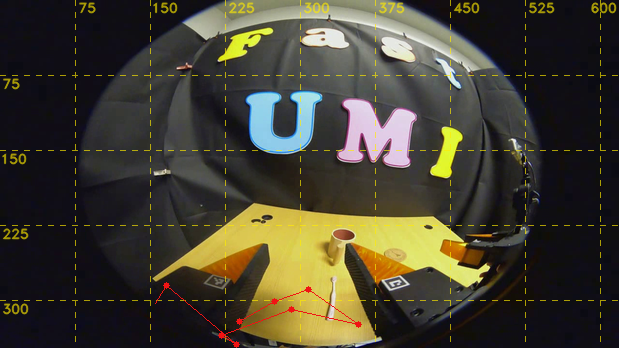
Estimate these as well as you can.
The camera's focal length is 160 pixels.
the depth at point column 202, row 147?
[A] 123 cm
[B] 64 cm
B
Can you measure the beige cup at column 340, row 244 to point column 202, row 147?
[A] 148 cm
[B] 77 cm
B
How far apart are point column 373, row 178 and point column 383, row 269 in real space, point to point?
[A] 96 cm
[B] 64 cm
B
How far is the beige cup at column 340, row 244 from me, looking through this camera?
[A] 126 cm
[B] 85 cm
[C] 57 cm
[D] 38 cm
D
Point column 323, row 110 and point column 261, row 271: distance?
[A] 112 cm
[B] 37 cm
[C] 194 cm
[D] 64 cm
D
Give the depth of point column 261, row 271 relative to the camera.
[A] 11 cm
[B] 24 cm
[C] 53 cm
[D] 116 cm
A
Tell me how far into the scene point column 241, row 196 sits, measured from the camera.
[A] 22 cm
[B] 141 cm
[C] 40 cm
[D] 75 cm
D
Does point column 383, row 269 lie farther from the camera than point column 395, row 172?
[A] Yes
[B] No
B
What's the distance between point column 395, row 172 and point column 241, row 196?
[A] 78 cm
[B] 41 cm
A
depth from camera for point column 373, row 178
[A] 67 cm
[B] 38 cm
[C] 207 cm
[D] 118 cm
A
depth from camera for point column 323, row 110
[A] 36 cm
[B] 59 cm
B
